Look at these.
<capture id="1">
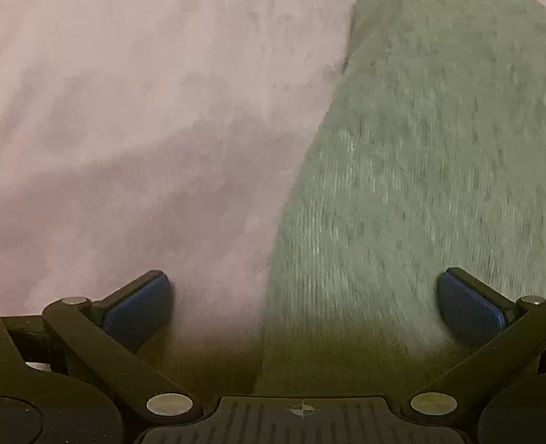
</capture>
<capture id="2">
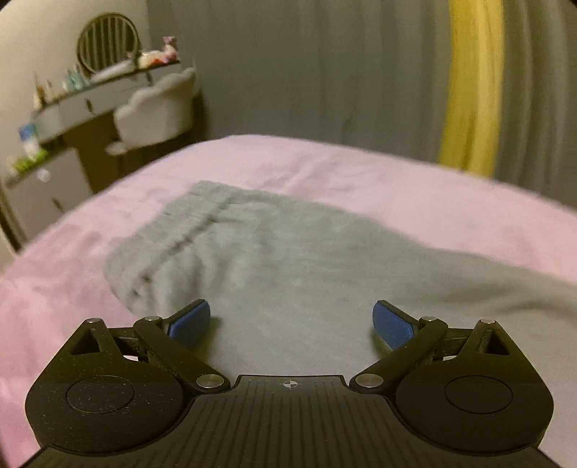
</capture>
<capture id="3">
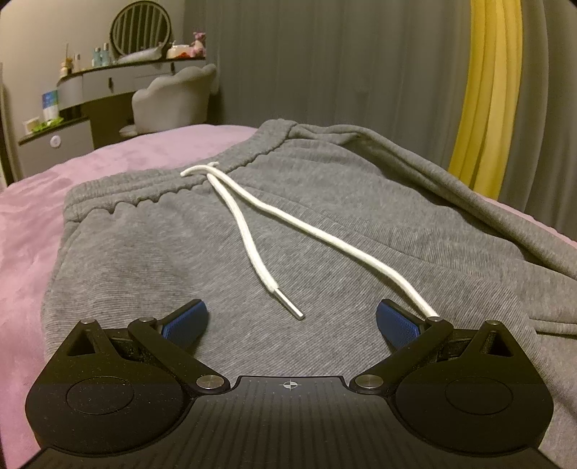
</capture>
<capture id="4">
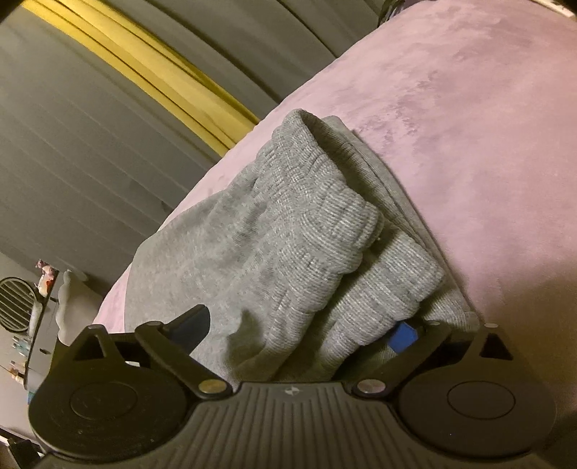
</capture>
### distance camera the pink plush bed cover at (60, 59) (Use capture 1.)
203 millimeters

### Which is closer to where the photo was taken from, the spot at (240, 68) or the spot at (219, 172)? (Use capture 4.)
the spot at (219, 172)

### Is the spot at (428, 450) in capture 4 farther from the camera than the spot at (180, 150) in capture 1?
no

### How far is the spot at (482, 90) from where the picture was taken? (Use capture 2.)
661 millimeters

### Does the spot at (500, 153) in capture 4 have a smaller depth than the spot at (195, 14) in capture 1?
yes

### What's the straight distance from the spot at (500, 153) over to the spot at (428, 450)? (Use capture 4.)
182 millimeters

